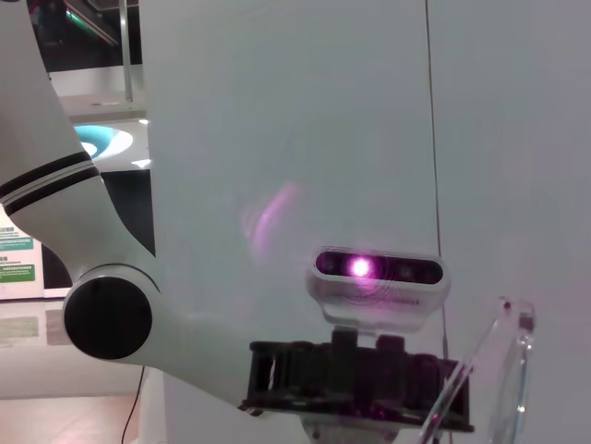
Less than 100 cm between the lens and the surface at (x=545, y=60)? yes
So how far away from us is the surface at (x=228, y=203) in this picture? 79.8 cm
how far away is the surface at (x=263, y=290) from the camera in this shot 79.1 cm
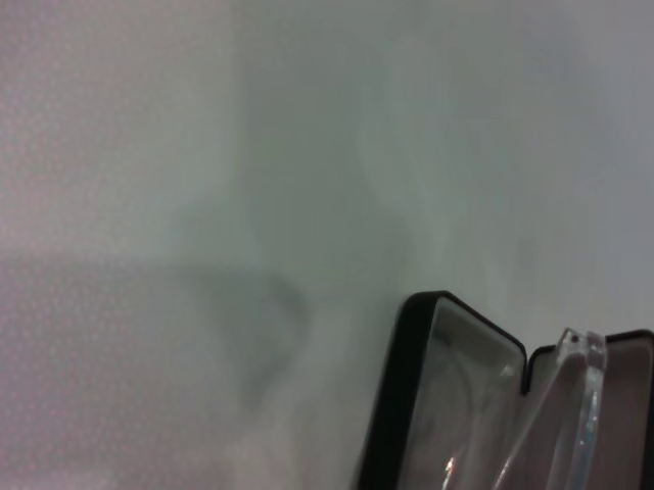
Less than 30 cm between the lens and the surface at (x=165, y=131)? yes
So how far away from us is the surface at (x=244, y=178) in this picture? 17.2 cm
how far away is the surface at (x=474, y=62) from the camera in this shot 26.1 cm
